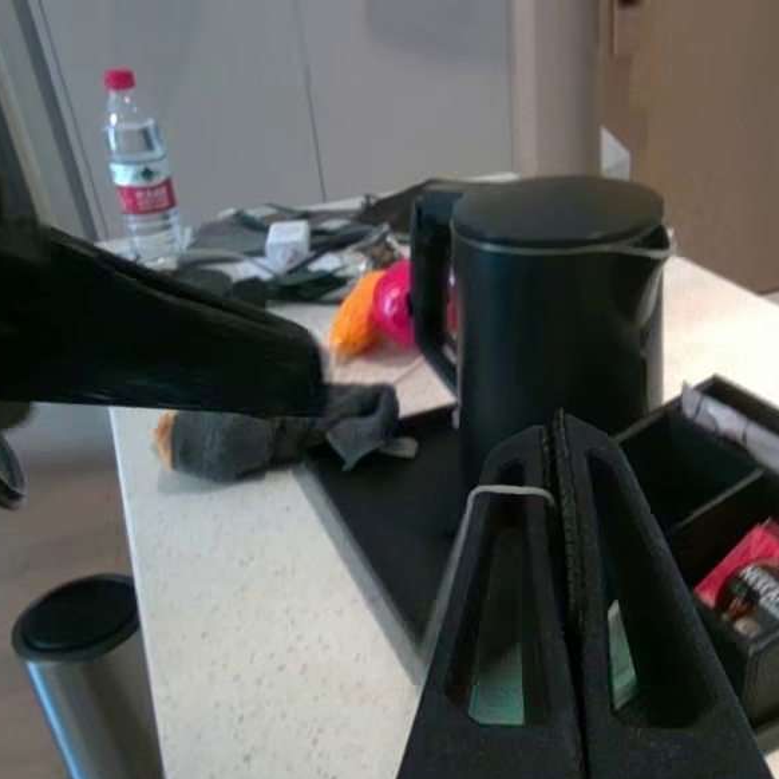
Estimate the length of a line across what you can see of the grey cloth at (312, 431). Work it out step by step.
Actual size ~ 16.3 cm
Edges: (171, 456), (398, 417)
Size in the image = sqrt((398 - 171)**2 + (456 - 417)**2) = 230 px
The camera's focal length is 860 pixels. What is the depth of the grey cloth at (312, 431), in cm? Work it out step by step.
Distance = focal length * actual size / size in the image = 860 * 16.3 / 230 = 60.9 cm
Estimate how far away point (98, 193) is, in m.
1.94
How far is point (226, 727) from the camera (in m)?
0.43
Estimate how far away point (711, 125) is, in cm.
257.7
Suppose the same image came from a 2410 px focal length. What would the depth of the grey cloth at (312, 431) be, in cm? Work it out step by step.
Distance = focal length * actual size / size in the image = 2410 * 16.3 / 230 = 170.8 cm
